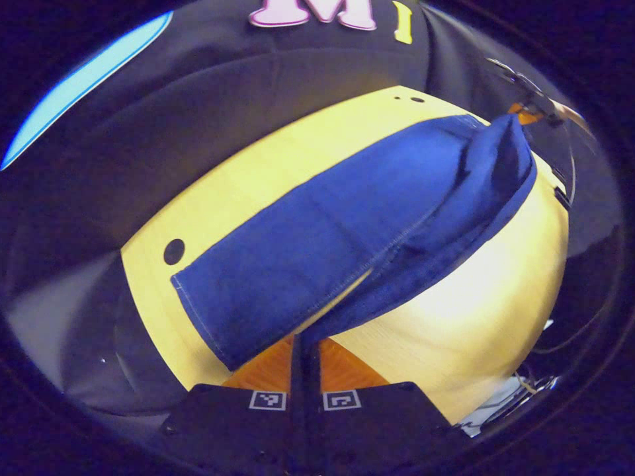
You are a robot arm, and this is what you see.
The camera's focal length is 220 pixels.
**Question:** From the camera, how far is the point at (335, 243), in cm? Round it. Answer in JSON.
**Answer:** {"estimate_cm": 28}

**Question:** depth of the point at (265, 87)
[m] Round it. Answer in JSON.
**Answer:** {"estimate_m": 0.27}

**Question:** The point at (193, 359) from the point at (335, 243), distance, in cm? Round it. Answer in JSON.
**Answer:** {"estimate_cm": 28}

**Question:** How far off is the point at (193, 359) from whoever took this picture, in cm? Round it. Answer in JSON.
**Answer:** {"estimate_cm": 22}

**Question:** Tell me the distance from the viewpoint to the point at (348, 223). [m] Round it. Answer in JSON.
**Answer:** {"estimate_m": 0.29}

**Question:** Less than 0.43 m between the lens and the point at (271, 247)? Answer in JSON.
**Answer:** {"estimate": true}

